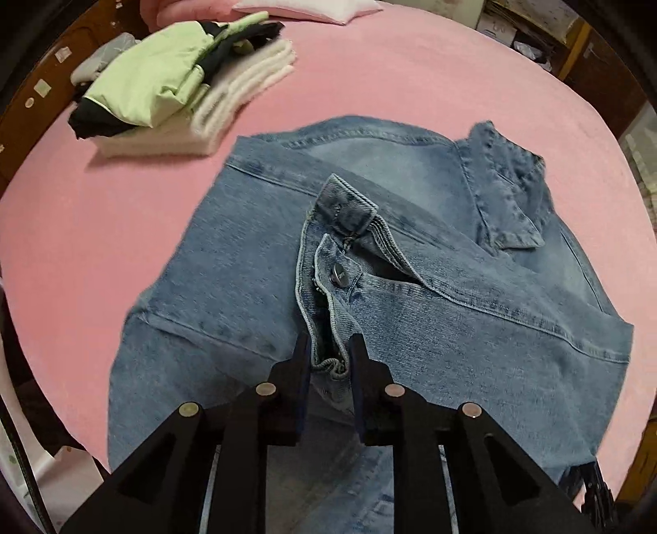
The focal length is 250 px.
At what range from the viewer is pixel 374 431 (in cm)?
6.4

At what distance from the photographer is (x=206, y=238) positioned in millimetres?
147

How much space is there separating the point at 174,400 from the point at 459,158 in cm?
28.2

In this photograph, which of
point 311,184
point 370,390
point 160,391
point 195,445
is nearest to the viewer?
point 195,445

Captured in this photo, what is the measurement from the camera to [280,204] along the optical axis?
0.156 meters

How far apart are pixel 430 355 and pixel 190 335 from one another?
133mm

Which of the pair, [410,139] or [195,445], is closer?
[195,445]

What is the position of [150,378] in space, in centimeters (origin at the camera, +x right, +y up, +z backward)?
(-10.6, -6.1, -11.6)

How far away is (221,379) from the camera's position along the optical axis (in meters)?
0.120

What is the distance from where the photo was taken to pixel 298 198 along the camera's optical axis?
0.519 ft

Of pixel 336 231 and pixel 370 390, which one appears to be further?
pixel 336 231

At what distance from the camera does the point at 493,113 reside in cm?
21.3

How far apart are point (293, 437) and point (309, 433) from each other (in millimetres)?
61

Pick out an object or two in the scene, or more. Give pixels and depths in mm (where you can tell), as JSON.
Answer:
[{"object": "blue denim jacket", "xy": [431, 287], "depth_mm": 134}, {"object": "pink bed cover", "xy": [102, 246]}]

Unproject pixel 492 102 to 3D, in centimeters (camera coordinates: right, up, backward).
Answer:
(22.3, 23.8, -22.5)

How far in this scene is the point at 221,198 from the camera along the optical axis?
15.7 cm

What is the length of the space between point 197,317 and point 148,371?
0.166 feet

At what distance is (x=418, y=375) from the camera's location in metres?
0.124
